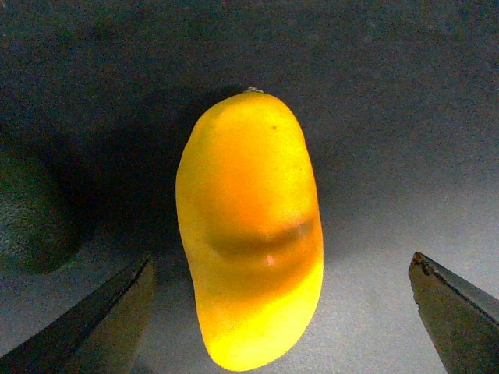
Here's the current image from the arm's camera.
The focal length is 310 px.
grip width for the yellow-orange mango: 56 mm.
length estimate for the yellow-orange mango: 106 mm.
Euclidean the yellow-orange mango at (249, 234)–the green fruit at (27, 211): 88 mm.
